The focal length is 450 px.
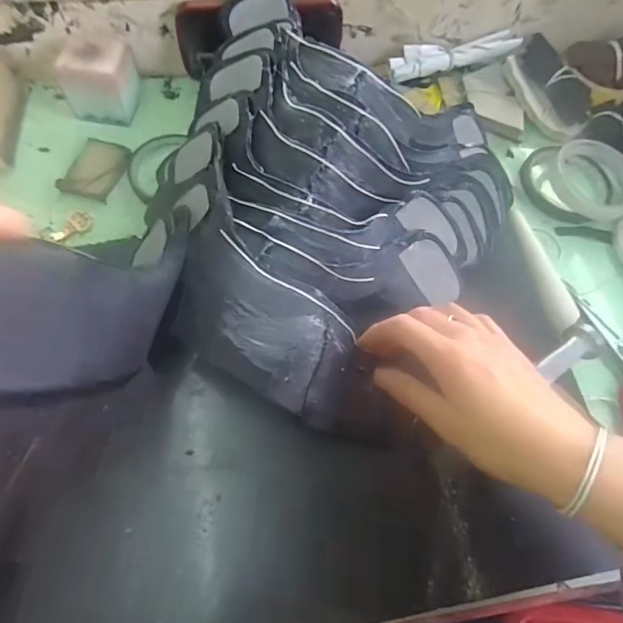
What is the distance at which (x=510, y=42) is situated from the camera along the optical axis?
19.08 inches

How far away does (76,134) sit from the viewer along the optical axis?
0.45 metres

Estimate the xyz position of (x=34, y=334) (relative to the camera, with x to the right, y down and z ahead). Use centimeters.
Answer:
(-12.8, 1.1, 20.7)

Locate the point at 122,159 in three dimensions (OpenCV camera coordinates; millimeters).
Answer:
(-182, -146, 430)

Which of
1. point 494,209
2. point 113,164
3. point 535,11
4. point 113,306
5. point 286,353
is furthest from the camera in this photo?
point 535,11

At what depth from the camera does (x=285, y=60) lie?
0.38 meters

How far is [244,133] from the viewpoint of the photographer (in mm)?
368

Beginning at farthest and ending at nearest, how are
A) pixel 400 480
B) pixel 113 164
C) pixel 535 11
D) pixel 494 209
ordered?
1. pixel 535 11
2. pixel 113 164
3. pixel 494 209
4. pixel 400 480

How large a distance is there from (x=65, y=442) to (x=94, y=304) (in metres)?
0.13

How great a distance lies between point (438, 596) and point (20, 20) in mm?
583

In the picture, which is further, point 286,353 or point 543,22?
point 543,22

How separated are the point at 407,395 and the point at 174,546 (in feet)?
0.58

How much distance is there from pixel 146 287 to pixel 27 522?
16.9 centimetres

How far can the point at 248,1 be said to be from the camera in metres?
0.41

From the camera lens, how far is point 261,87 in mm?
378

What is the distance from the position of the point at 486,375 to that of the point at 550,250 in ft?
0.78

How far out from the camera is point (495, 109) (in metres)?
0.48

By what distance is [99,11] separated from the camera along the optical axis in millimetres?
421

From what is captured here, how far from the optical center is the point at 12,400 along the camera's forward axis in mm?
203

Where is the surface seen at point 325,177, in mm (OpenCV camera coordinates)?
(11, -102, 342)

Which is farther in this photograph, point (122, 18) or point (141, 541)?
point (122, 18)

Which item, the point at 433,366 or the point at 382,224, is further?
the point at 382,224

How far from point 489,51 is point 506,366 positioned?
0.40m
